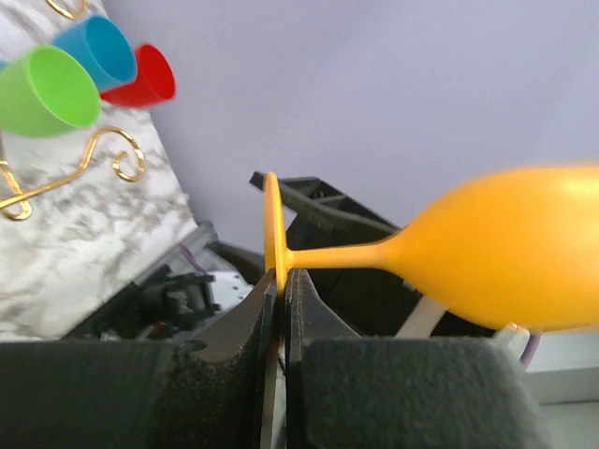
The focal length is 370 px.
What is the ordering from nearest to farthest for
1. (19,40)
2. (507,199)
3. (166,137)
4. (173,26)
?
(507,199) < (19,40) < (173,26) < (166,137)

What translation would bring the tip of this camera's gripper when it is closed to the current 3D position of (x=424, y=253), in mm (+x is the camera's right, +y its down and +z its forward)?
(58, -8, 5)

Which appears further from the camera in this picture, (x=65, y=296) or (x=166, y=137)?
(x=166, y=137)

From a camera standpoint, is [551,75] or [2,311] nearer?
[2,311]

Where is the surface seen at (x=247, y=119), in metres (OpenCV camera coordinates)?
(-0.116, -0.231, 0.767)

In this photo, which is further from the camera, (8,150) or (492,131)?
(492,131)

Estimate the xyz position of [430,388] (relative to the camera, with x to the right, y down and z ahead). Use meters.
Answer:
(0.011, 0.014, 0.031)

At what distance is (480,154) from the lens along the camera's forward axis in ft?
2.268

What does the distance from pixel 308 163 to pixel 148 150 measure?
0.327 meters

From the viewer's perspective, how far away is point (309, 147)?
760mm

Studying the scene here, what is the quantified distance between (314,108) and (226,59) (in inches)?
7.91

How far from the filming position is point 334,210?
0.207m

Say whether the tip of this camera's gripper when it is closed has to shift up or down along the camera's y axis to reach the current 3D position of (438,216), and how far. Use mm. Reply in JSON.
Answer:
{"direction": "up", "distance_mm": 24}

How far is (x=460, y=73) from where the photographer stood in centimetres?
64.2

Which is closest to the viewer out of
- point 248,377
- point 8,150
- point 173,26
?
point 248,377

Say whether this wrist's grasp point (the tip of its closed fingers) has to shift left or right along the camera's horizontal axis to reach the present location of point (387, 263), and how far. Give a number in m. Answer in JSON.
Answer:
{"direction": "right", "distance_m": 0.045}

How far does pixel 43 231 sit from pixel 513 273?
1.832 ft

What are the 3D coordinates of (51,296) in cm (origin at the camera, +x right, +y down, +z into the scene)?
(-33.6, 8.9, 48.3)

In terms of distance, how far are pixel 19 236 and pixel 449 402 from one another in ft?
1.872

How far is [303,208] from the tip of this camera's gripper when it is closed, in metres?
0.060

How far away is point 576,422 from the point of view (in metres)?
2.131

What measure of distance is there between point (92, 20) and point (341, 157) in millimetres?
471

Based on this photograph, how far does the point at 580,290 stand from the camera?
0.136 metres

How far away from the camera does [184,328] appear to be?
1.874 feet

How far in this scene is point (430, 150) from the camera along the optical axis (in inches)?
27.89

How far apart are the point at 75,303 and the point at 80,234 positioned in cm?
10.4

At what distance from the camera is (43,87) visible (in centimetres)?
40.6
